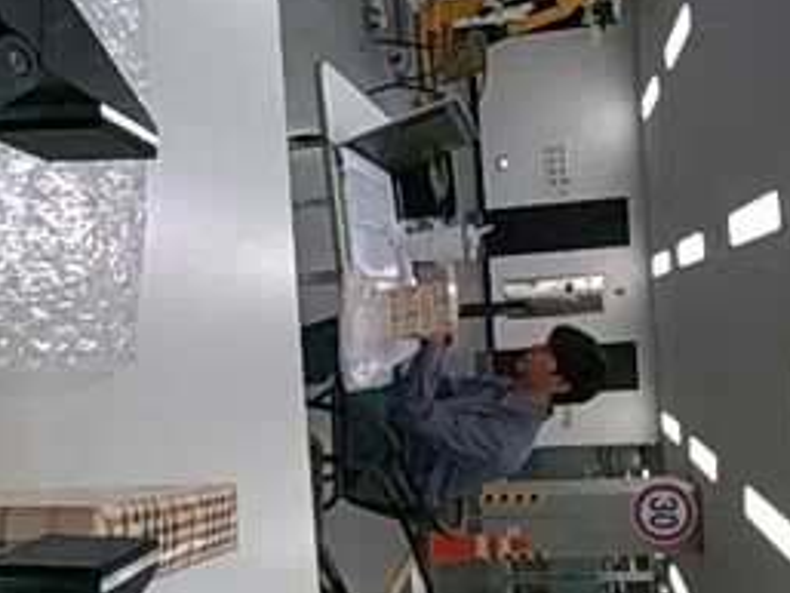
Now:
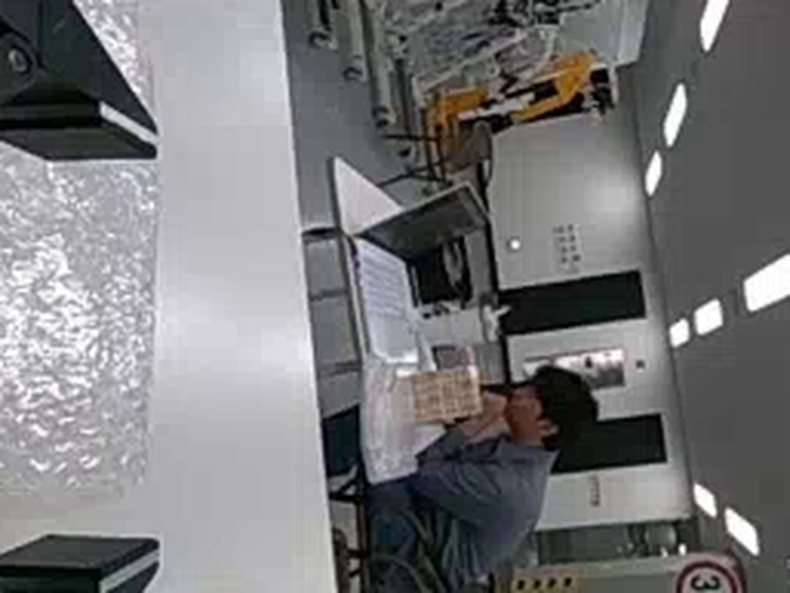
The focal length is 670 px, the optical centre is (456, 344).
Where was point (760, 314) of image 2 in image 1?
[742, 250]
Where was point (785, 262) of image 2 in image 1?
[771, 199]
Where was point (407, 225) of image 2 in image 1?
[394, 137]
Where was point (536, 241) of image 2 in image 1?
[525, 161]
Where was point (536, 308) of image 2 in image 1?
[520, 230]
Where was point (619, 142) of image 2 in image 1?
[617, 62]
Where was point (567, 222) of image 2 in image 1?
[558, 143]
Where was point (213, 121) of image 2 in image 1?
[201, 17]
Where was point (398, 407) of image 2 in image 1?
[375, 319]
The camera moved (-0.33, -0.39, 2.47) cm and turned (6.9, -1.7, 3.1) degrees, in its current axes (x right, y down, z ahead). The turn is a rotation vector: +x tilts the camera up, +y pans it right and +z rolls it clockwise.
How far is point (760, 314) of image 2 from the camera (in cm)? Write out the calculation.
Same point in image 1: (742, 250)
Lens distortion: small
Without the rotation = (742, 250) rotated by (-6.9, 1.7, -3.1) degrees = (759, 315)
Disparity in x = 759 - 760 = -1 px, too small to triangulate
Estimated depth ≈ 547.8 cm
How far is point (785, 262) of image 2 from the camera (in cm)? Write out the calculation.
Same point in image 1: (771, 199)
Lens distortion: small
Without the rotation = (771, 199) rotated by (-6.9, 1.7, -3.1) degrees = (783, 263)
Disparity in x = 783 - 785 = -2 px, too small to triangulate
Estimated depth ≈ 471.3 cm
